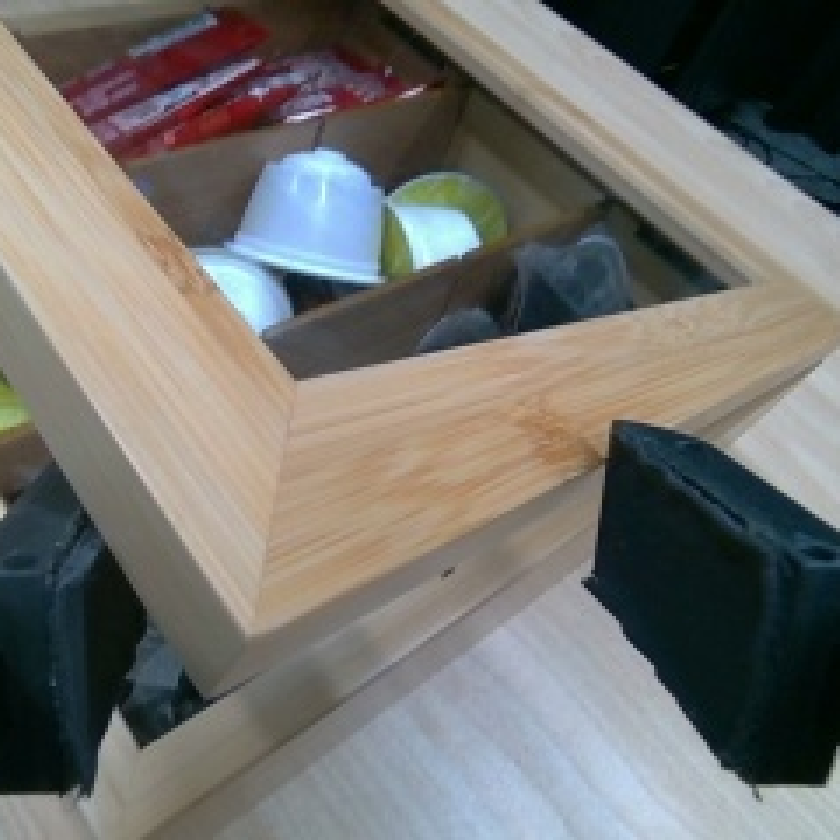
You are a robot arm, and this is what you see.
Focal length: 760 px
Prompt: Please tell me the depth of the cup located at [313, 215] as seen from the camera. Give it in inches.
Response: Estimated at 8.7 in.

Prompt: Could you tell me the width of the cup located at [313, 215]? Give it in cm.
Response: The cup located at [313, 215]: about 3.9 cm.

